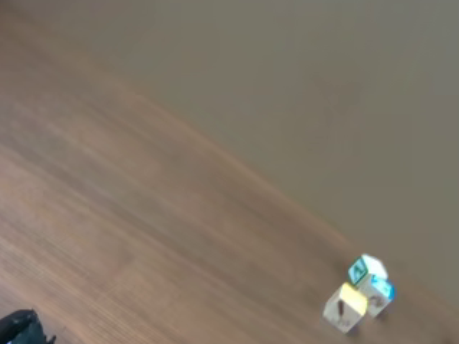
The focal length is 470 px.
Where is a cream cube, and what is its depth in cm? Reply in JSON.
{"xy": [346, 307], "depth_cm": 46.2}
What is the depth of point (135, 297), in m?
0.352
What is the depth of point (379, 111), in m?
0.593
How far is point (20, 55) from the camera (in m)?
0.536
